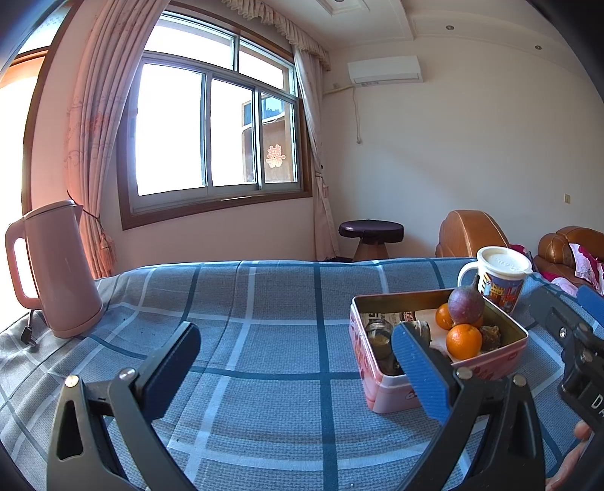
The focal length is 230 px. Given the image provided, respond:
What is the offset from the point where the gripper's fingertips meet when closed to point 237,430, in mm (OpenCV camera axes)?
(-49, 112, 23)

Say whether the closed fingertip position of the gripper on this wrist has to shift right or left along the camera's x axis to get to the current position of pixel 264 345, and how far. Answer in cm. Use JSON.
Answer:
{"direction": "left", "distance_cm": 3.9}

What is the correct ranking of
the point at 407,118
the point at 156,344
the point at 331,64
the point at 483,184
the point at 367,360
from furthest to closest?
the point at 331,64 → the point at 407,118 → the point at 483,184 → the point at 156,344 → the point at 367,360

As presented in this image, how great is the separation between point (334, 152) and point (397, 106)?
0.914m

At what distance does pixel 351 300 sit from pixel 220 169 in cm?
148.8

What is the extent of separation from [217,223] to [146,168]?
1.933 ft

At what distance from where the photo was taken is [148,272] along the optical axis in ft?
1.267

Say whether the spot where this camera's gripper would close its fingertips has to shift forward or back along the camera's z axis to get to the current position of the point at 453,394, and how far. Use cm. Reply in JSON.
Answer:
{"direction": "back", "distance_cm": 7.9}

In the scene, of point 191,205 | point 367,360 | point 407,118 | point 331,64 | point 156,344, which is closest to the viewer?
point 367,360

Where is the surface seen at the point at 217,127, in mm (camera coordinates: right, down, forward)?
(-557, -938, 1392)

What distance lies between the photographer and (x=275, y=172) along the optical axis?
2.027 m

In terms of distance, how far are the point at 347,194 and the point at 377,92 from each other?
4.127 feet

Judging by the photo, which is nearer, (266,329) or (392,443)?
(392,443)

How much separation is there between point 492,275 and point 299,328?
288mm

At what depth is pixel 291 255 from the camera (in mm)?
2162

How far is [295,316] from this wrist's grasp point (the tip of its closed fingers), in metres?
0.204

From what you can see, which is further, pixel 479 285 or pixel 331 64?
pixel 331 64

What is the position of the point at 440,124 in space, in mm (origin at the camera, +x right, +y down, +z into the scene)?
(1459, -1340, 1686)

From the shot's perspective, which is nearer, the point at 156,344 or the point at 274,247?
the point at 156,344

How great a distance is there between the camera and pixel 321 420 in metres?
0.163

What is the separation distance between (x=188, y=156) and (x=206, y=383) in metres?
1.436

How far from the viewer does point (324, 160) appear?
8.084 ft

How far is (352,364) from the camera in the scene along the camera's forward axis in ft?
0.771

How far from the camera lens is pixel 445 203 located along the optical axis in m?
1.926

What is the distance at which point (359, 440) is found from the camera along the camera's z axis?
13.8 centimetres

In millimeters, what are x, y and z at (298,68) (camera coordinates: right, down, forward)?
(32, -1899, 1728)

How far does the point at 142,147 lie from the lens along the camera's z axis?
971mm
